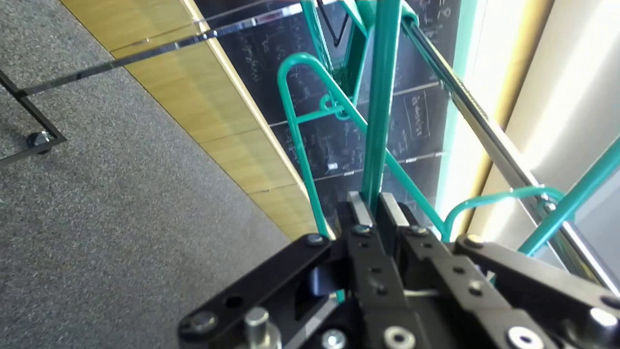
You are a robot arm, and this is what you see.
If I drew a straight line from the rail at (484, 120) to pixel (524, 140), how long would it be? 9.9 feet
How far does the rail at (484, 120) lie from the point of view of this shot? 1.4 feet
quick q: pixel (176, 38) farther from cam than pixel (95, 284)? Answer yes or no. yes
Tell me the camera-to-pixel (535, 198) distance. 1.0 feet
